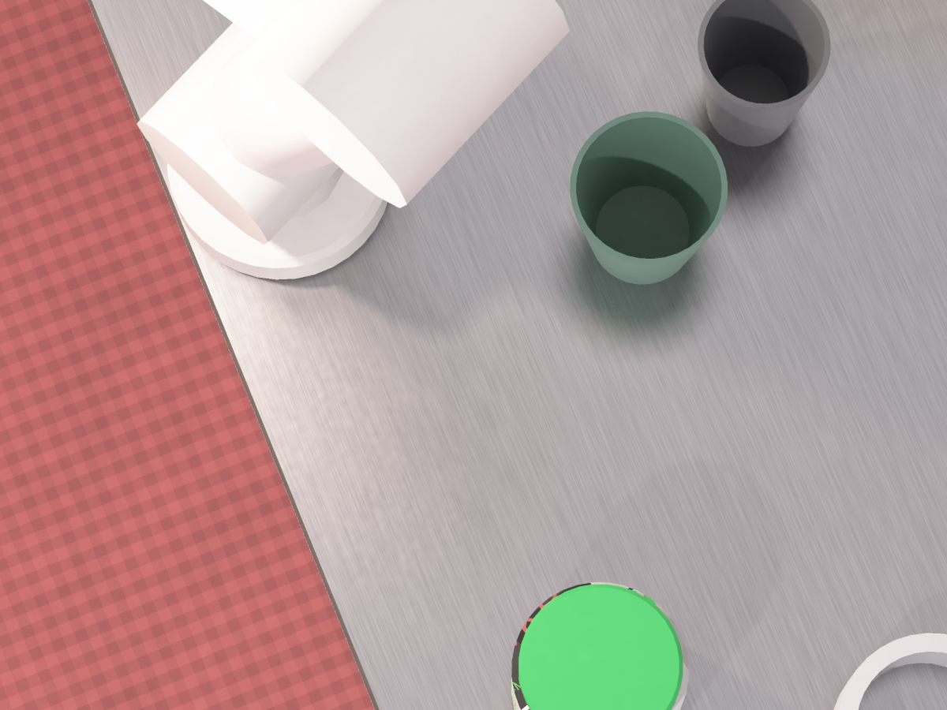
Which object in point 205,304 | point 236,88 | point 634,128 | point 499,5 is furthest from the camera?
point 205,304

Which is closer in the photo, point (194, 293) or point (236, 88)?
point (236, 88)

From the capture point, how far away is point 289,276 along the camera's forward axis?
2.047 metres

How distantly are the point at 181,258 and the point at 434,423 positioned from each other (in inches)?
30.76

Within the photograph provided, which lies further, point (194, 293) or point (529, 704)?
point (194, 293)

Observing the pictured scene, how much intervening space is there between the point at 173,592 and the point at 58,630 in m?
0.084

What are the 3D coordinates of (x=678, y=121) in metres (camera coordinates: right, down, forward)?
(0.102, -0.116, 1.968)

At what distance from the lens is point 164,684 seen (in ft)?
8.971

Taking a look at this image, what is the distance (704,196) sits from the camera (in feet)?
6.587

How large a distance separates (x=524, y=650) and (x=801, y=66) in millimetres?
346

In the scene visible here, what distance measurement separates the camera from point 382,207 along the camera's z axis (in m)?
2.043

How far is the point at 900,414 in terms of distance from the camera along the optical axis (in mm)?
2040

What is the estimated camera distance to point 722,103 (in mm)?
1980

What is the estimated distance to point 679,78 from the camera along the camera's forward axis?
6.809 feet

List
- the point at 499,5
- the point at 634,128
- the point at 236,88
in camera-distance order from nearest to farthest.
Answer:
the point at 499,5 → the point at 236,88 → the point at 634,128

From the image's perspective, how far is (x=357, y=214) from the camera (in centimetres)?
202.7

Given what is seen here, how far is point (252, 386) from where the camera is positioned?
204.5 centimetres

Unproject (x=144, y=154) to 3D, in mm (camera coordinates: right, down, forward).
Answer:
(-233, -142, 2808)

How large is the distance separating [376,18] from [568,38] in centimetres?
56.6

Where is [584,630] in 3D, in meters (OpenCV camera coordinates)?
(0.053, 0.132, 1.901)

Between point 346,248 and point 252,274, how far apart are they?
5.4 cm

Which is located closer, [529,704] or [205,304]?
[529,704]

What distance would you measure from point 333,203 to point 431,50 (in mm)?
509
